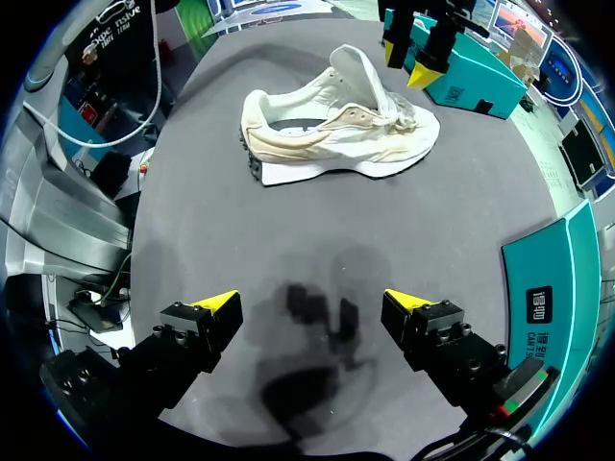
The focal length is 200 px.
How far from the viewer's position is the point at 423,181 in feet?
0.88

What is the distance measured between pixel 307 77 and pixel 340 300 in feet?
1.43

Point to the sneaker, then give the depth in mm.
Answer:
[335,130], 210 mm

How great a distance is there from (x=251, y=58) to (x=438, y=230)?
0.63 metres

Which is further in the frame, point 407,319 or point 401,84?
point 401,84

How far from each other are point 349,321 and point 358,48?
0.66 meters

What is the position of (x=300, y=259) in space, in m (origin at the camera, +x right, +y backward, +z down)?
(-0.014, -0.242, 0.047)

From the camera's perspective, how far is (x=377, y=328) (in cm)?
20.8

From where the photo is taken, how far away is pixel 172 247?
25.5 cm

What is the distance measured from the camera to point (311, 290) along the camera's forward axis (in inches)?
9.03

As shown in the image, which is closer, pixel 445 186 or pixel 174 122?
pixel 445 186

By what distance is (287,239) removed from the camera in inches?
9.91

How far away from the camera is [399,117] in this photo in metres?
0.22

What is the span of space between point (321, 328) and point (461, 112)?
514 mm

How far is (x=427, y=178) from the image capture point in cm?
27.1

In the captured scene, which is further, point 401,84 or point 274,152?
point 401,84

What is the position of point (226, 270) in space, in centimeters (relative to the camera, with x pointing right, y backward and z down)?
(-11.0, -24.1, 6.4)

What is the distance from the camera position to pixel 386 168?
265mm
